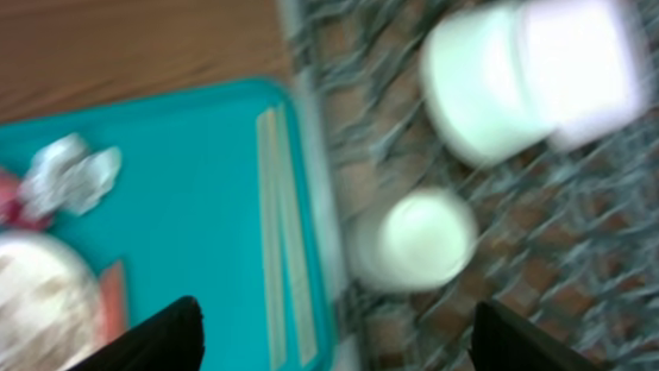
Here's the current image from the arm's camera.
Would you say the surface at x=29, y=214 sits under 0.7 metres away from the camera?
yes
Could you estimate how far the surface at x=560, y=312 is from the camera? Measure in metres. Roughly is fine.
0.33
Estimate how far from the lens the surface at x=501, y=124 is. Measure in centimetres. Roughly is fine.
26
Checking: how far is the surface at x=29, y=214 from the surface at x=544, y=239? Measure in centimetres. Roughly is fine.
48
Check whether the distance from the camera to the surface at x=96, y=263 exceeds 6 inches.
yes
